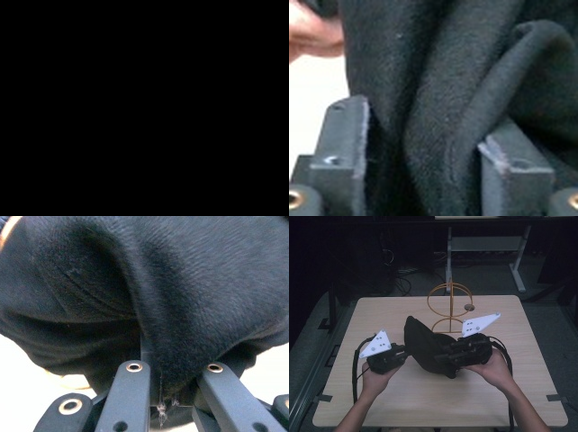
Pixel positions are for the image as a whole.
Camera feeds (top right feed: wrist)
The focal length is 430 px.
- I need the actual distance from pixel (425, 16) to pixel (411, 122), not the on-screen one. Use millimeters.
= 24
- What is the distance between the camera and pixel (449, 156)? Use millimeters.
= 91
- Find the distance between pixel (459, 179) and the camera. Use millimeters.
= 89
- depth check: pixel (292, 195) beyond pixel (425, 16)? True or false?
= False
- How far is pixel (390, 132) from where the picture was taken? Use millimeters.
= 97
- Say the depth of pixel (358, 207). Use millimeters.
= 75
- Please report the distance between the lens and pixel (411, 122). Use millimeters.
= 97
